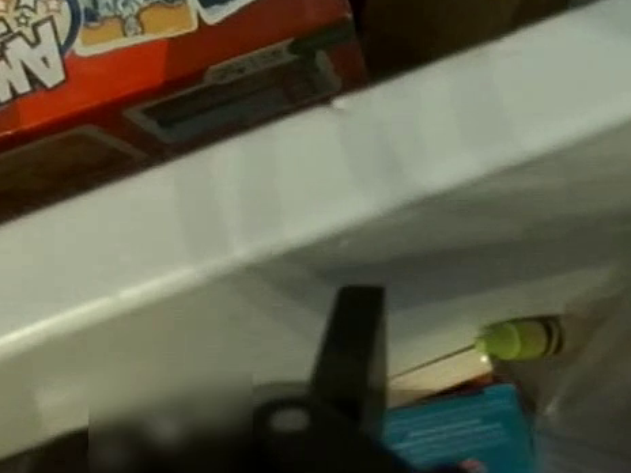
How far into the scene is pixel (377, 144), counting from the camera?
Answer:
I'd estimate 14.8 cm.
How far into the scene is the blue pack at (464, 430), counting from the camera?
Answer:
I'd estimate 21.7 cm.
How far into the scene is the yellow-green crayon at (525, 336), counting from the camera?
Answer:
I'd estimate 21.5 cm.
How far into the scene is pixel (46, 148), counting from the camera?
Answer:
I'd estimate 35.9 cm.
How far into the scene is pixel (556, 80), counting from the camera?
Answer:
I'd estimate 14.4 cm.
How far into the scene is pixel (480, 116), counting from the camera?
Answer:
I'd estimate 14.5 cm.
